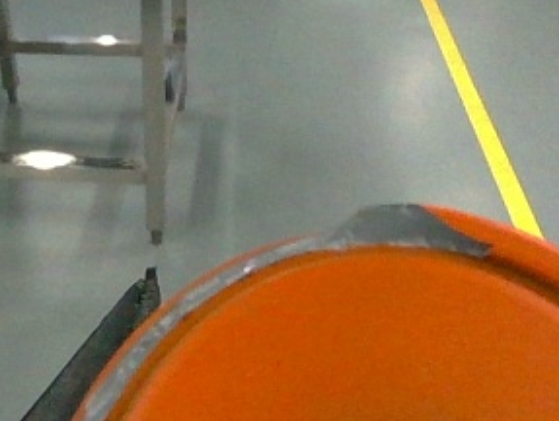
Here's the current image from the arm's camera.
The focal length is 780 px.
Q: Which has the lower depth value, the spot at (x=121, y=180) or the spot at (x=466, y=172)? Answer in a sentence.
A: It's the spot at (x=121, y=180).
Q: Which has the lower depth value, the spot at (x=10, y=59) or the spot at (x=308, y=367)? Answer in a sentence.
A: It's the spot at (x=308, y=367).
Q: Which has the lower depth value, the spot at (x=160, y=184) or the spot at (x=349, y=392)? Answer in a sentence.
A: It's the spot at (x=349, y=392).
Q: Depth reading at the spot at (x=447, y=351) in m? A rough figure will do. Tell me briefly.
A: Estimated at 0.1 metres.
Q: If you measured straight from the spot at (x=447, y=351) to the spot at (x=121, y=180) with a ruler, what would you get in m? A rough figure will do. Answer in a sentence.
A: It's about 1.5 metres.
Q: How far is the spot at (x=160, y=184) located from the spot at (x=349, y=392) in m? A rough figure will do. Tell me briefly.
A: Straight line: 1.5 metres.
